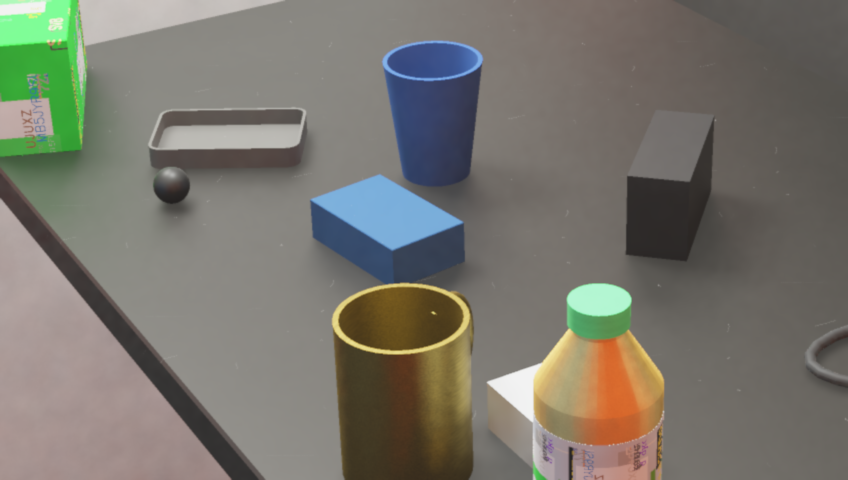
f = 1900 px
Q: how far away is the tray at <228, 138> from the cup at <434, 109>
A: Looks like 0.19 m.
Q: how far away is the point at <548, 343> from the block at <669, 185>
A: Looks like 0.14 m.
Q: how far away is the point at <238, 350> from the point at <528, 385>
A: Looks like 0.20 m.
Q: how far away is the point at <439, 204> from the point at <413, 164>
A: Looks like 0.04 m.
